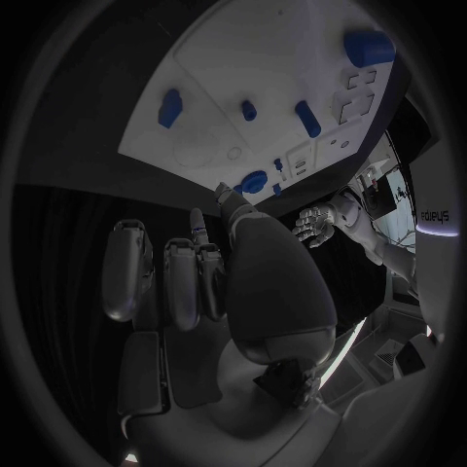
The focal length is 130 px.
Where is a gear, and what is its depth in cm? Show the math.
Position in the image: (253, 182)
Edges: (241, 185), (267, 179)
Size in the image = √((267 − 241)² + (185 − 179)²) = 27 px
Physical size ≈ 5.9 cm
Distance = focal length × physical size / size in the image = 130 × 5.9 / 27 = 28.4 cm
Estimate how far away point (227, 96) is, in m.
0.096
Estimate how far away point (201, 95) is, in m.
0.099
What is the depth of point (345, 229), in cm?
34.6
